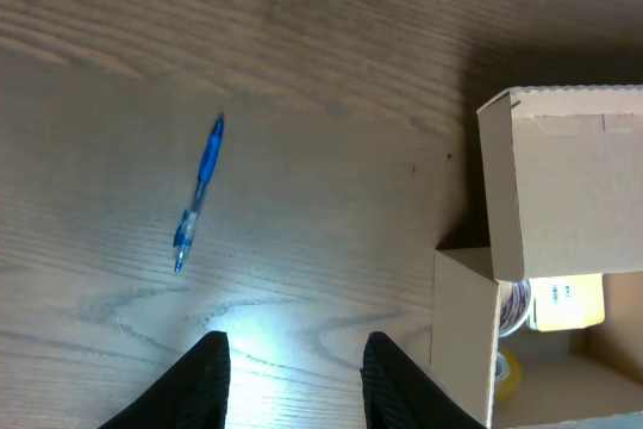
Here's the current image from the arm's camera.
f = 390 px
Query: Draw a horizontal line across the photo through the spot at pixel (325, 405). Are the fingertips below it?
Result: nope
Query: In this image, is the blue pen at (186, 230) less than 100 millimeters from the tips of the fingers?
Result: nope
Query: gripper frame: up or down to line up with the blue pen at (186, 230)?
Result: down
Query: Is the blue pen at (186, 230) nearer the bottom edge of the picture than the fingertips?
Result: nope
